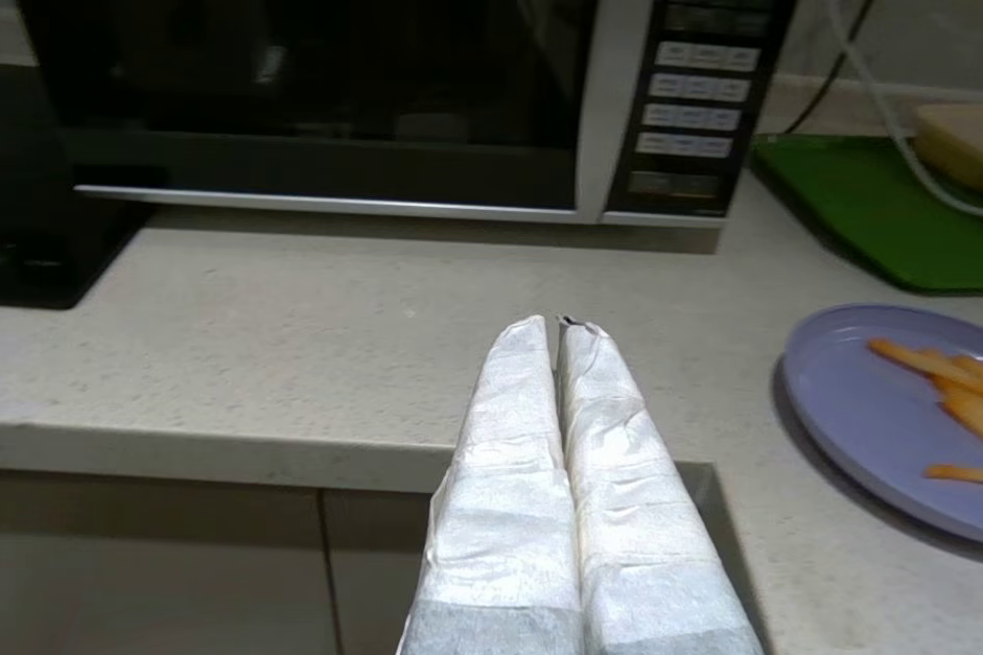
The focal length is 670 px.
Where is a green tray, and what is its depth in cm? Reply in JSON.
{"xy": [940, 252], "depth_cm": 55.8}
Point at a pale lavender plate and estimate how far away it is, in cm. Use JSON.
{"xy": [881, 426], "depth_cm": 39.3}
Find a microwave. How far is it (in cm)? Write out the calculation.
Position in the image: (528, 111)
Endpoints: (56, 113), (757, 113)
Size in the image = 757 - 56 = 701 px
True size ≈ 47.0 cm
Depth = focal length × true size / size in the image = 670 × 47.0 / 701 = 44.9 cm
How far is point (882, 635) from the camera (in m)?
0.295
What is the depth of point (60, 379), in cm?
37.2
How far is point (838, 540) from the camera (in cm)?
33.2
